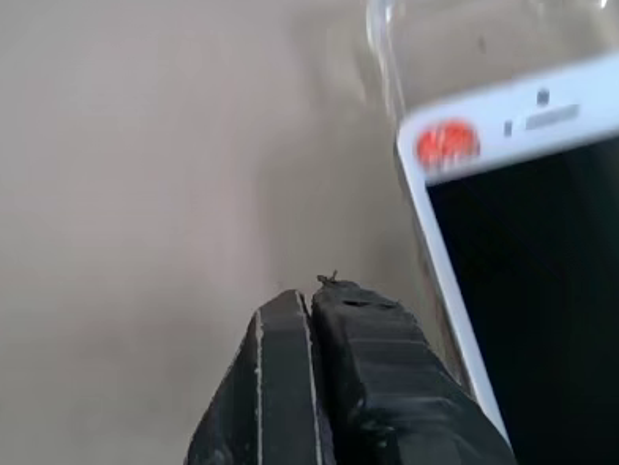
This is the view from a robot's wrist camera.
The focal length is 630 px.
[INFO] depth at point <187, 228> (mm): 129
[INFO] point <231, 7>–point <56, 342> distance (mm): 93
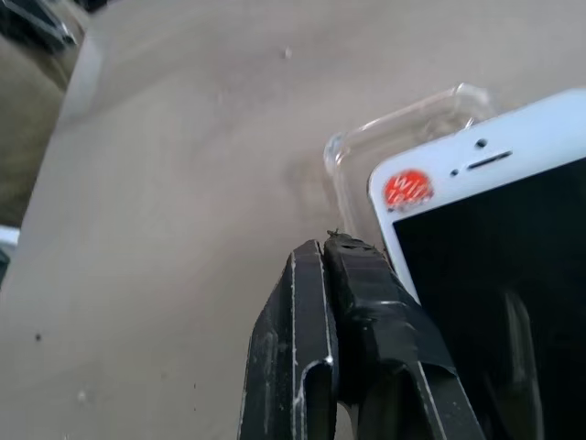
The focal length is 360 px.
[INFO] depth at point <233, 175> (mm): 173
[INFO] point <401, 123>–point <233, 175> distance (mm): 79
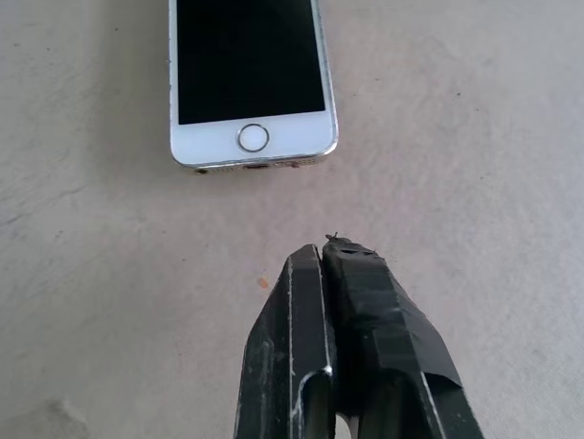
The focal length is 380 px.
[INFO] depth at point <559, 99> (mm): 145
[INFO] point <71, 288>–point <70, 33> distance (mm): 104
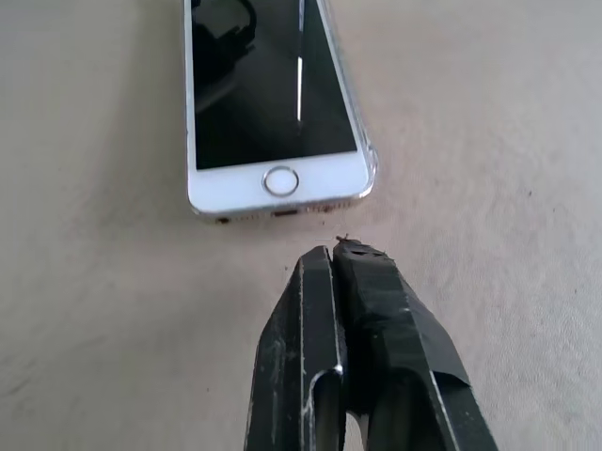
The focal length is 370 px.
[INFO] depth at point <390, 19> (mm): 158
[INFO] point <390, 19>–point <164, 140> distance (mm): 109
